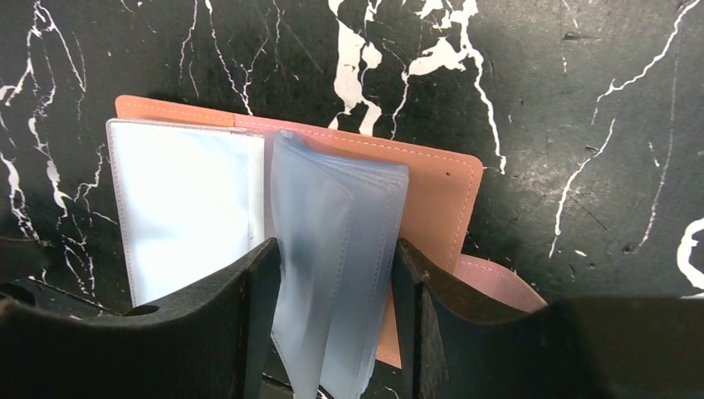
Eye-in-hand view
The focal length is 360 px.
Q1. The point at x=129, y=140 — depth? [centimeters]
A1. About 14.4 centimeters from the camera.

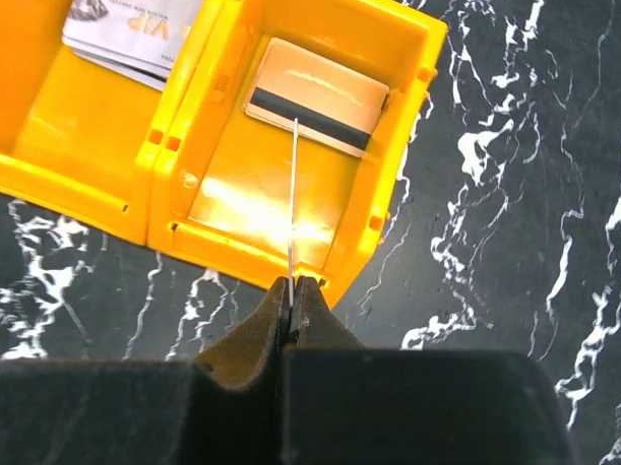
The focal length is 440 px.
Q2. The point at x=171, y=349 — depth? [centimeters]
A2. About 29.4 centimeters from the camera.

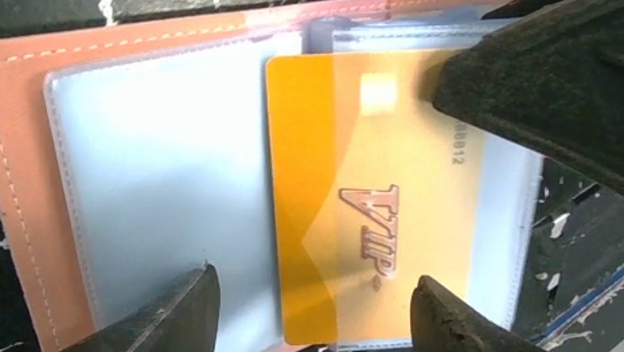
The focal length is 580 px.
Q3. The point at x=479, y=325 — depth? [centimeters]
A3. About 10.2 centimeters from the camera.

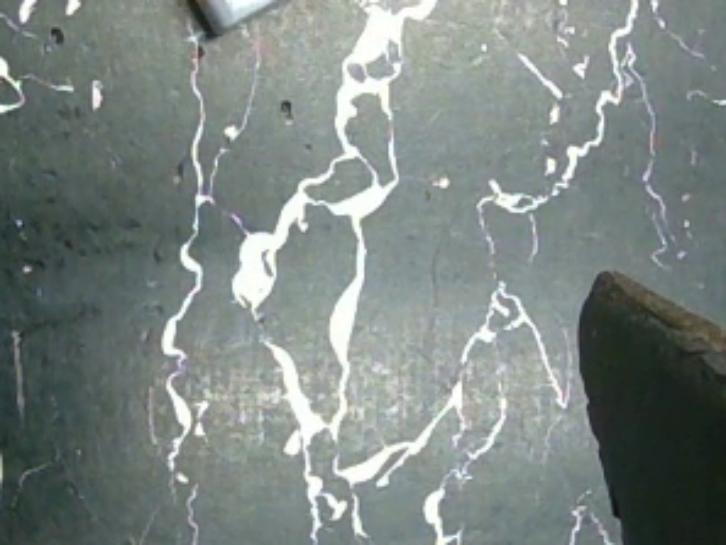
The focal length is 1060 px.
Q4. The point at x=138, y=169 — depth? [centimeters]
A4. About 27.8 centimeters from the camera.

